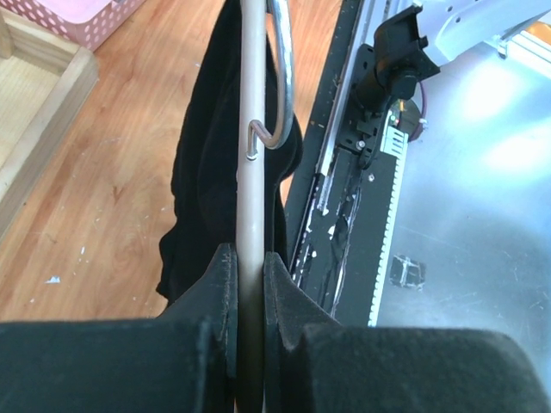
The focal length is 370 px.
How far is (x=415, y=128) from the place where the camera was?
0.612 m

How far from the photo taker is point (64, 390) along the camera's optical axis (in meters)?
0.030

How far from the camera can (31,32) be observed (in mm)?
395

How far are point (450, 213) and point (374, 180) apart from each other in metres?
0.141

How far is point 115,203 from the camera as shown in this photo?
42.7 cm

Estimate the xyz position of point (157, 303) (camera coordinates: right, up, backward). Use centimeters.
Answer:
(-13.4, -11.0, -41.3)

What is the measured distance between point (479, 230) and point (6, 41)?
2.272 feet

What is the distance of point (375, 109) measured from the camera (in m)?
0.565

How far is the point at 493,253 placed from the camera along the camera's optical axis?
597mm

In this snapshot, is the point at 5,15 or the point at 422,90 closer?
the point at 5,15

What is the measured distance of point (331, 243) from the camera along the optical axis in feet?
1.664

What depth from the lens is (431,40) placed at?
439 millimetres

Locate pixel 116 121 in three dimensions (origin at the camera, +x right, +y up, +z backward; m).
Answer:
(-0.198, 0.106, -0.453)

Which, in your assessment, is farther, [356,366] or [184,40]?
[184,40]

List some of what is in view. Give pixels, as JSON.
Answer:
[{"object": "metal hook", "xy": [281, 77]}]

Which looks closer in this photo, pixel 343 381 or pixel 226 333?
pixel 343 381

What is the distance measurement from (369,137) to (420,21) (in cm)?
16.9

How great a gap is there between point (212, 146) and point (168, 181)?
297 millimetres
